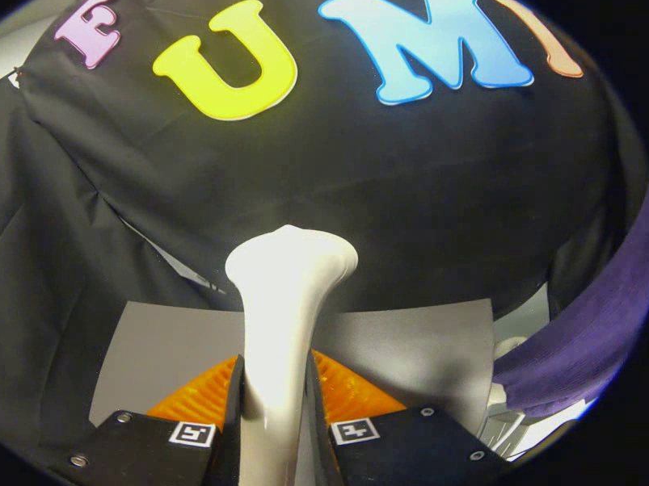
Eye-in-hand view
**Question:** Depth-wise, which is further back, the point at [380, 111] or the grey flat tabletop located at [417, 349]?
**Answer:** The point at [380, 111]

**Question:** is the point at [197, 231] nearer to camera compared to the smooth white plastic garment steamer located at [280, 324]
Write 1 for yes and 0 for no.
**Answer:** 0

**Question:** Work out which of the point at [286, 320] and the point at [260, 181] is closer to the camera.
**Answer:** The point at [286, 320]

**Question:** Which has the larger depth value, the point at [170, 287] or the point at [444, 131]?
**Answer:** The point at [170, 287]

